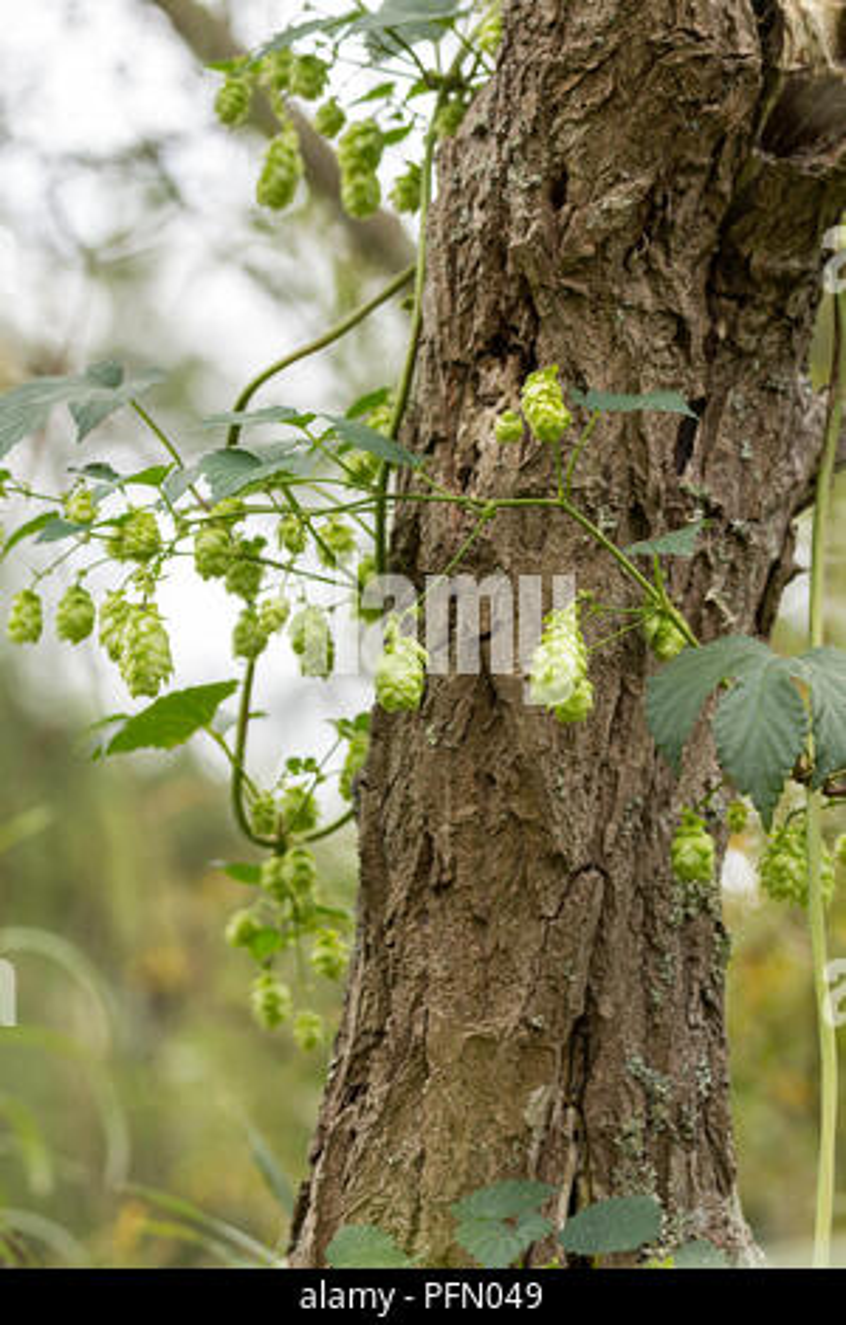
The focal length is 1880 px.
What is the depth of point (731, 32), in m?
0.721
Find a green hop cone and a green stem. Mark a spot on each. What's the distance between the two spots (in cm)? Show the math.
Green hop cone: pixel (559, 661), depth ≈ 62.1 cm
Green stem: pixel (410, 353), depth ≈ 76.9 cm
Gap across the image ≈ 13.5 cm
Depth gap = 76.9 - 62.1 = 14.8 cm
Total distance = √(gap across the image² + depth gap²) = √(13.5² + 14.8²) = 20.0 cm
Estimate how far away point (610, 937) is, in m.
0.730
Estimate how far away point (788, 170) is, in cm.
74.2
